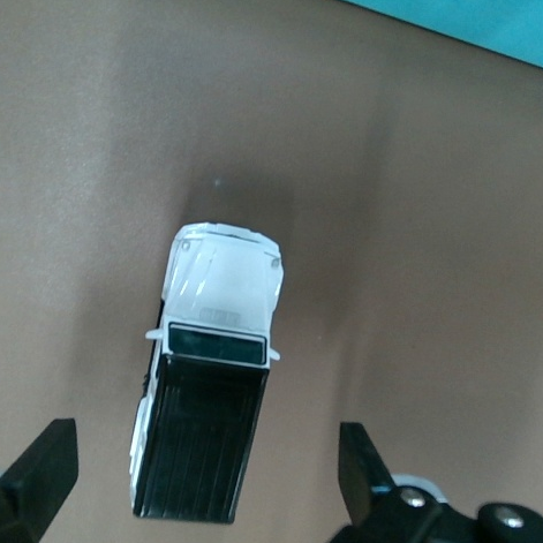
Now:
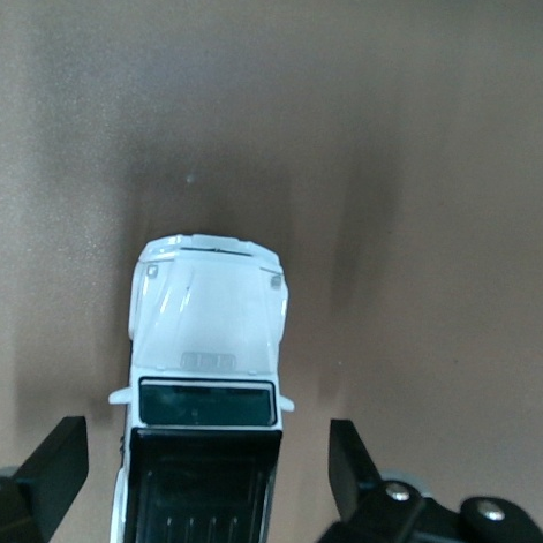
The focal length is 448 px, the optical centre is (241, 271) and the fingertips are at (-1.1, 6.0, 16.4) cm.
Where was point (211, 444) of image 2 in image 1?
[217, 373]
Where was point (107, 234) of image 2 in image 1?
[151, 218]
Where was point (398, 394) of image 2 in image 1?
[365, 367]
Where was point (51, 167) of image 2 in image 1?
[115, 163]
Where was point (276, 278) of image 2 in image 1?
[275, 261]
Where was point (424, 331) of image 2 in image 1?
[392, 320]
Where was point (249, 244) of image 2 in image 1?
[258, 235]
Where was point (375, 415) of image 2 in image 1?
[344, 382]
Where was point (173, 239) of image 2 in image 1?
[202, 225]
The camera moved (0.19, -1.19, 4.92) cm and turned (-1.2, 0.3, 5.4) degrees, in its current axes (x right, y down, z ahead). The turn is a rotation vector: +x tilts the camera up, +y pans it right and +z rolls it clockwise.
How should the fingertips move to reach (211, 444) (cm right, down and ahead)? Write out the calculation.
In image 1: (217, 373)
Lens distortion: small
Corrected for the turn = (217, 373) rotated by (1.2, -0.3, -5.4) degrees = (224, 365)
Disparity in y = 365 − 444 = -79 px
Pixels from centre = 365 − 271 = 94 px
Depth = (focal length × move down − pixels from centre × move ahead) / disparity = (448 × (-1.19) − 94 × 4.92) / (-79) = (-533.12 − 462.48) / (-79) = -995.6 / (-79) = 12.6 cm
Right of the camera = (x − centre x) × depth / focal length = (211 − 241) × 12.6 / 448 = -0.8 cm
Down from the camera = (y − centre y) × depth / focal length = (444 − 271) × 12.6 / 448 = 4.9 cm
From the fingertips = (right, down, depth) − fingertips = (-0.8, 4.9, 12.6) − (-1.1, 6.0, 16.4) = (0.3, -1.1, -3.8) cm
Between the fingers? maybe
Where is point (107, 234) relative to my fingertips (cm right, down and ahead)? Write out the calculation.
In image 1: (151, 218)
Lens distortion: small
Corrected for the turn = (151, 218) rotated by (1.2, -0.3, -5.4) degrees = (143, 217)
Disparity in x = 143 − 107 = 36 px
Pixels from centre = 143 − 241 = -98 px
Depth = (focal length × move right − pixels from centre × move ahead) / disparity = (448 × 0.19 − (-98) × 4.92) / 36 = (85.12 − (-482.16)) / 36 = 567.28 / 36 = 15.8 cm
Right of the camera = (x − centre x) × depth / focal length = (107 − 241) × 15.8 / 448 = -4.7 cm
Down from the camera = (y − centre y) × depth / focal length = (234 − 271) × 15.8 / 448 = -1.3 cm
From the fingertips = (right, down, depth) − fingertips = (-4.7, -1.3, 15.8) − (-1.1, 6.0, 16.4) = (-3.6, -7.3, -0.6) cm
Between the fingers? no
